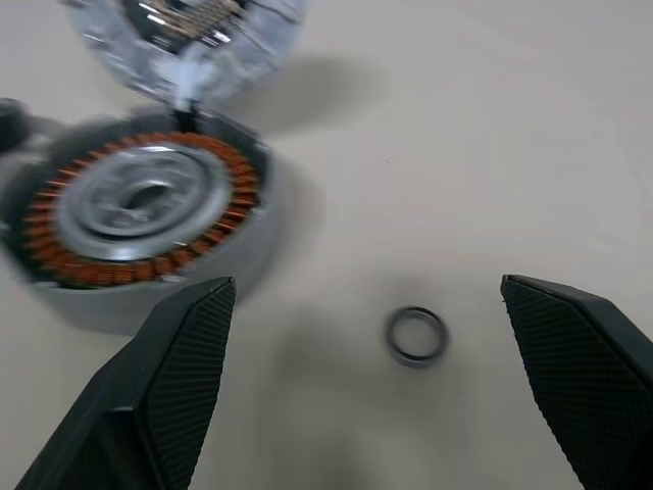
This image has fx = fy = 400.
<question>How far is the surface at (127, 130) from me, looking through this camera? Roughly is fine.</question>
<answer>About 17 centimetres</answer>
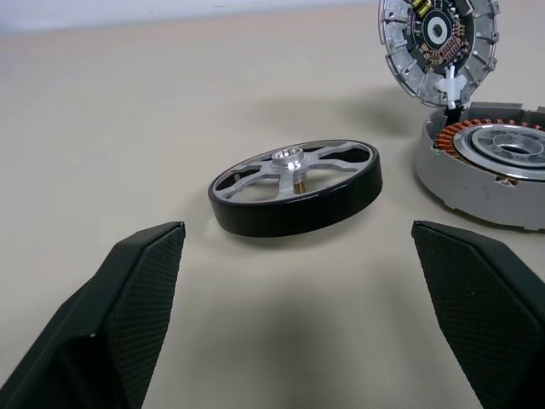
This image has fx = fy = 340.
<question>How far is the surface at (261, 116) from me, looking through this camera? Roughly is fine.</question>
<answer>About 27 centimetres</answer>
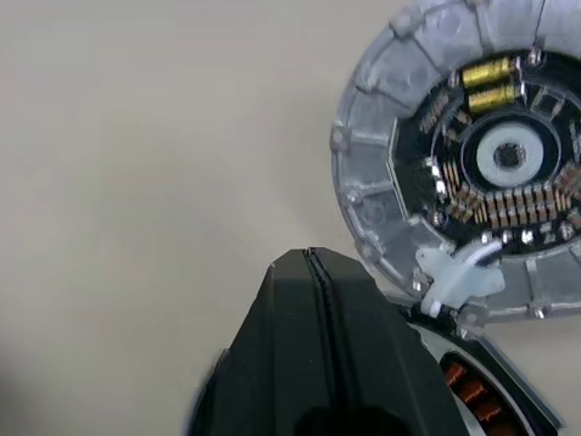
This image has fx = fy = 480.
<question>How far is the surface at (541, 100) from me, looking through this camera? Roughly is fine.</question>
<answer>About 12 centimetres</answer>
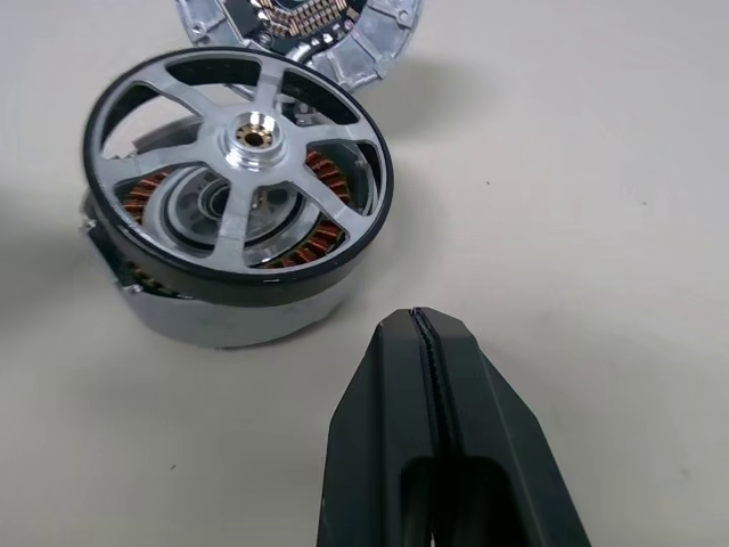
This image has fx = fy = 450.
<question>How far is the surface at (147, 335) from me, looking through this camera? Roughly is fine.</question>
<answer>About 15 centimetres</answer>
